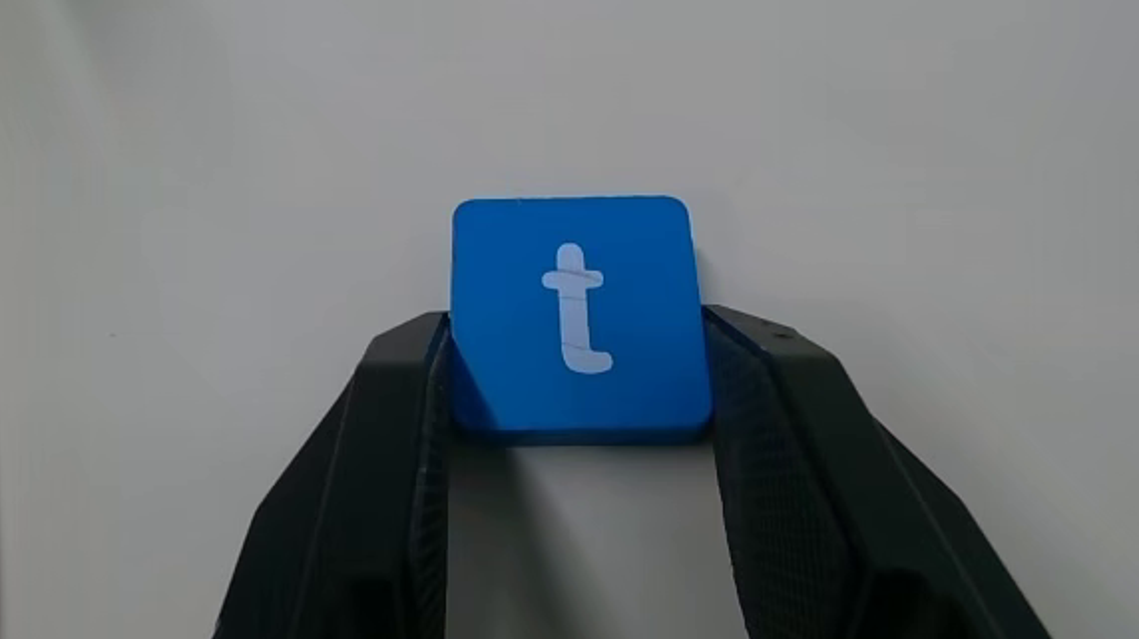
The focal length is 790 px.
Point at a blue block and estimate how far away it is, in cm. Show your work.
Position in the image: (578, 331)
Edge pixels: (453, 320), (701, 320)
Apparent span = 701 − 453 = 248 px
Actual span ≈ 3.0 cm
Depth = focal length × actual span / apparent span = 790 × 3.0 / 248 = 9.6 cm
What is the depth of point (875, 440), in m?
0.067
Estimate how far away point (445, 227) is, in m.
0.116
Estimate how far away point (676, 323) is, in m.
0.096
